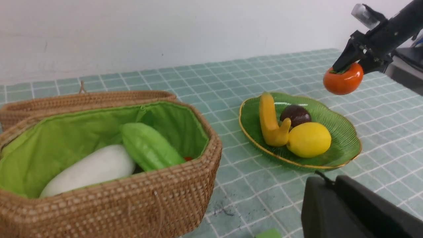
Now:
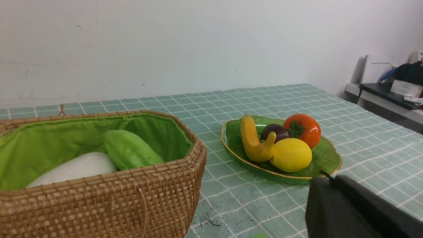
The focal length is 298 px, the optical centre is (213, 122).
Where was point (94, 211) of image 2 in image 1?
[112, 214]
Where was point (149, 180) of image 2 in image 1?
[164, 183]
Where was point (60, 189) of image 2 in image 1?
[80, 195]
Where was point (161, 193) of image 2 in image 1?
[176, 194]
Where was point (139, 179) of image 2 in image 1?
[154, 183]
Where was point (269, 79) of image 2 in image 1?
[293, 46]
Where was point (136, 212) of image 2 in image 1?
[153, 211]
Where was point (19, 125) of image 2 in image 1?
[40, 119]
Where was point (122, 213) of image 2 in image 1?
[138, 213]
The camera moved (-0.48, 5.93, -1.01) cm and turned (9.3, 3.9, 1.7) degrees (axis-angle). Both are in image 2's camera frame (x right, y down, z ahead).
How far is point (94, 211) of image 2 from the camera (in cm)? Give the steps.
Same point in image 1: (112, 214)
Lens distortion: small
With the camera's turn undone = (112, 214) rotated by (-9.3, -3.9, -1.7) degrees = (85, 277)
Disparity in y = 277 - 211 = 66 px
Pixels from centre = 277 - 122 = 155 px
Depth = (focal length * move down - pixels from centre * move ahead) / disparity = (298 * 5.93 - 155 * (-1.01)) / 66 = (1767.14 - (-156.55)) / 66 = 1923.69 / 66 = 29.1 cm
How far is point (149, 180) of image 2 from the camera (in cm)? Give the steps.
Same point in image 1: (164, 183)
Lens distortion: small
With the camera's turn undone = (164, 183) rotated by (-9.3, -3.9, -1.7) degrees = (143, 239)
Disparity in y = 239 - 180 = 59 px
Pixels from centre = 239 - 122 = 117 px
Depth = (focal length * move down - pixels from centre * move ahead) / disparity = (298 * 5.93 - 117 * (-1.01)) / 59 = (1767.14 - (-118.17)) / 59 = 1885.31 / 59 = 32.0 cm
